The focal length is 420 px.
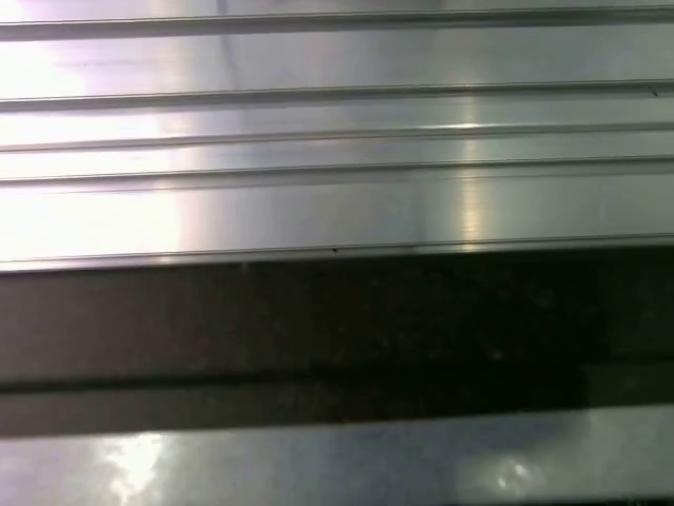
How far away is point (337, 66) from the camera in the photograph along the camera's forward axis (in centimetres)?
20.8

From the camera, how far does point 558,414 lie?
0.182 metres

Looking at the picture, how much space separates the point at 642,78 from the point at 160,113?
0.245 metres

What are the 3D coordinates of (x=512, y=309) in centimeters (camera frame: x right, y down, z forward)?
(8.0, 2.3, 18.9)

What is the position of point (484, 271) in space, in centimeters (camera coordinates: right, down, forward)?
(6.9, 0.6, 19.5)

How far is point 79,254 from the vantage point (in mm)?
201

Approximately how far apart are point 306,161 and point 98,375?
0.136 meters

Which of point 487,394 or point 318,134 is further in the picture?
point 318,134

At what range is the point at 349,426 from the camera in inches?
7.06

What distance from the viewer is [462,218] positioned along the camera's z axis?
0.674 feet

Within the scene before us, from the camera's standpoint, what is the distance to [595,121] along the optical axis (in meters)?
0.209

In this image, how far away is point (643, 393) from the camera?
18.4cm

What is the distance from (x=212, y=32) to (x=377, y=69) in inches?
3.35

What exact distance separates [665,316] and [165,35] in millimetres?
278

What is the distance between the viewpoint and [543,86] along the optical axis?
21.0 cm

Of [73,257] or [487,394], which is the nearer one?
[487,394]

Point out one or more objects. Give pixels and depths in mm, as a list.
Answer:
- slatted table (337,137): 208 mm
